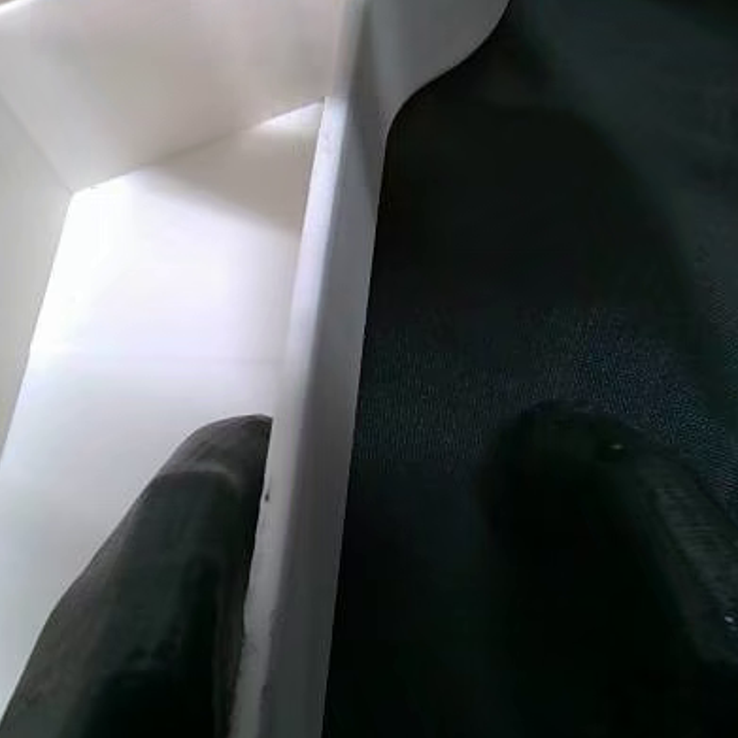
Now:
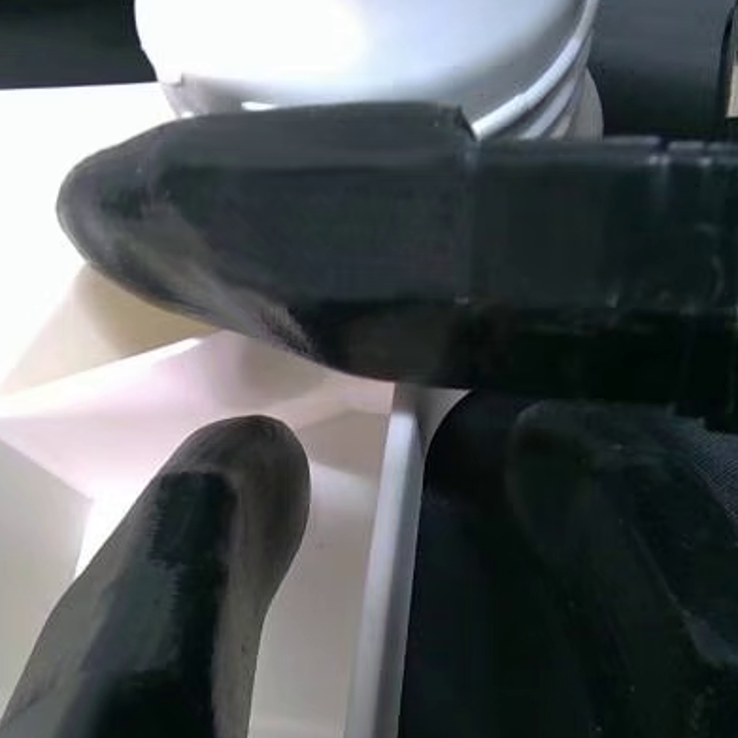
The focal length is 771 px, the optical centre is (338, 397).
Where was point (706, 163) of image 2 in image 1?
moved
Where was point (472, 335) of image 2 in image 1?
moved
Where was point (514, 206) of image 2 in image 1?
moved
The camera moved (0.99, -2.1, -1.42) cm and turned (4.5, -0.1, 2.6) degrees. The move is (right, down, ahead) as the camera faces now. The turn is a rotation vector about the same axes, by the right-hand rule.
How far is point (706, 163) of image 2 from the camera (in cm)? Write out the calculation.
Same point in image 1: it moved, so can't triangulate
Depth by eye: about 5.9 cm
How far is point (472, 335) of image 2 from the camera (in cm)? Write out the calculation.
Same point in image 1: it moved, so can't triangulate
Depth by eye: about 6.1 cm
